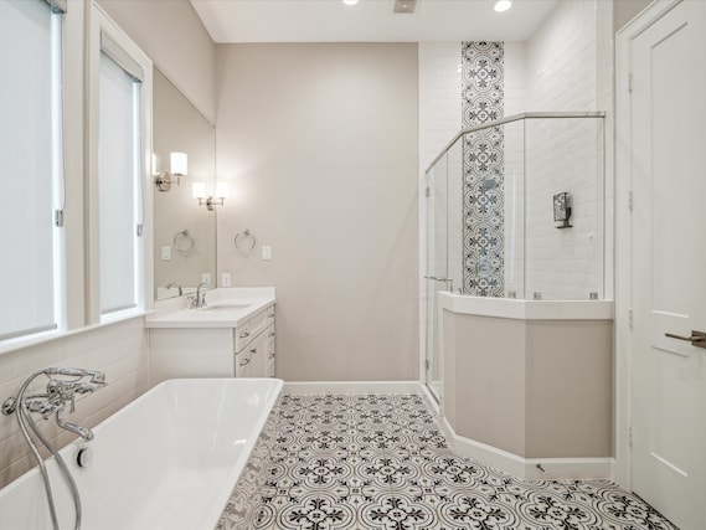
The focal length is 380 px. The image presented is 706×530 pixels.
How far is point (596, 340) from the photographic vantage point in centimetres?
235

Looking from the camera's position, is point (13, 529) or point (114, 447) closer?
point (13, 529)

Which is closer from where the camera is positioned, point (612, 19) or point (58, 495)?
point (58, 495)

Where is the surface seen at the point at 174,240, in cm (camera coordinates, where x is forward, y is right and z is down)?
(270, -132, -18)

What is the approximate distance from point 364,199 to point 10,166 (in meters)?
2.76

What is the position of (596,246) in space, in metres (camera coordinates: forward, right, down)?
(2.45, 1.53, -0.12)

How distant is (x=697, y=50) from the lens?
5.93 ft

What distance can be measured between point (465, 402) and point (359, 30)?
3.31 m

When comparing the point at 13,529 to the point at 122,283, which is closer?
the point at 13,529

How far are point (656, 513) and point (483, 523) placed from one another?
0.94 meters

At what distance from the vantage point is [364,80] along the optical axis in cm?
371

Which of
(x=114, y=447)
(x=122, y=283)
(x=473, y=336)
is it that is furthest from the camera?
(x=473, y=336)

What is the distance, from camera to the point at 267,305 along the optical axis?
3209 millimetres

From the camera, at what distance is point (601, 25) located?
244 centimetres

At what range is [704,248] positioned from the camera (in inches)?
70.9

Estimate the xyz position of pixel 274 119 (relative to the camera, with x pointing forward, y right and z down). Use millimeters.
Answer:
(3674, -779, -1433)

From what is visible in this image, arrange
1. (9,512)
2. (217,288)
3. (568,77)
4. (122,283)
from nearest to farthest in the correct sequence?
(9,512), (122,283), (568,77), (217,288)

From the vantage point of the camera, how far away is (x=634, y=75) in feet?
7.15

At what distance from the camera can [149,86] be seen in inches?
90.2

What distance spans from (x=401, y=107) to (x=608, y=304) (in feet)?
8.22

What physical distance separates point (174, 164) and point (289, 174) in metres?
1.26

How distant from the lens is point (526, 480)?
2293 millimetres

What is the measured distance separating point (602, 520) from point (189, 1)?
4.38 metres
